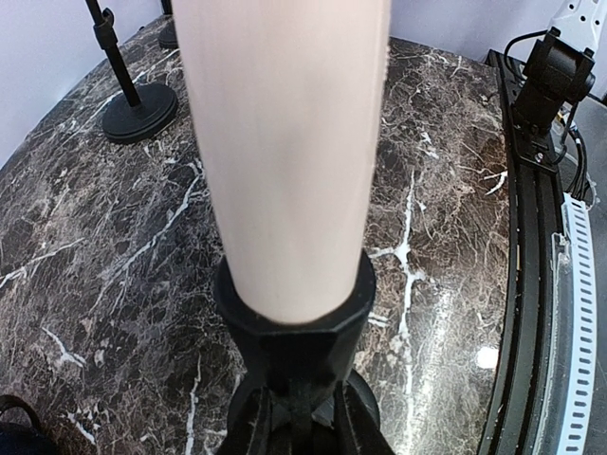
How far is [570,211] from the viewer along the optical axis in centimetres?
29.6

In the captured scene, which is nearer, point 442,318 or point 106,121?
point 442,318

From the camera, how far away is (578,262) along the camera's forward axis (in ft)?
0.866

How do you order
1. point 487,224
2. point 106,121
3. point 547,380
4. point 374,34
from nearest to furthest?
point 374,34 → point 547,380 → point 487,224 → point 106,121

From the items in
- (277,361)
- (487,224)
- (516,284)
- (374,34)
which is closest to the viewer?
(374,34)

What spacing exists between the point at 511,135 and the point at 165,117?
0.452 meters

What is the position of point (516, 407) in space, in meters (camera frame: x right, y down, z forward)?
(0.189, 0.153, 0.205)

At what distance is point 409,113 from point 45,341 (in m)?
0.488

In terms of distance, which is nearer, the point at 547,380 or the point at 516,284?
the point at 547,380

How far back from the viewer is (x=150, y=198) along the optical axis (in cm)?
32.3

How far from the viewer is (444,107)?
0.387m

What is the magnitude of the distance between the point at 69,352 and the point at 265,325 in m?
0.280

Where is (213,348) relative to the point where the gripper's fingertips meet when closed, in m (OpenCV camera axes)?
(-0.068, 0.042, 0.153)

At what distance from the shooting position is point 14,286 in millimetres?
271

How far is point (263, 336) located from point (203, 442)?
0.204 m

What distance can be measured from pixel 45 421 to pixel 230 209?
12.56 inches

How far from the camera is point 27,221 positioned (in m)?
0.316

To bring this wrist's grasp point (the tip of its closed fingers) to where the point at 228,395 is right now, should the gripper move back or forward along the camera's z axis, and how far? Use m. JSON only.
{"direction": "forward", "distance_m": 0.135}

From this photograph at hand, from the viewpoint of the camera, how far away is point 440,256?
0.919 ft

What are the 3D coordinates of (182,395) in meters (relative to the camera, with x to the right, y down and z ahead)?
(-0.090, 0.133, 0.226)

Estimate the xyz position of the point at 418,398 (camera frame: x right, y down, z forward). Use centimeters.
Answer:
(9.7, 13.3, 21.9)

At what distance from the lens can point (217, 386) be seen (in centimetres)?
23.1

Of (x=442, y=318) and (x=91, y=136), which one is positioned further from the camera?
(x=91, y=136)

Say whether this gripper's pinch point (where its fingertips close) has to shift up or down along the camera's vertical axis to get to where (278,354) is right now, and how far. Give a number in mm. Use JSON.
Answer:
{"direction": "up", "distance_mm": 23}

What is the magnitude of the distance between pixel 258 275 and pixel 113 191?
33.4 cm

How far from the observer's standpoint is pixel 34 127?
416mm

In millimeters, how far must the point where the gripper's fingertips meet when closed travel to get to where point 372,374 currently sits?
163
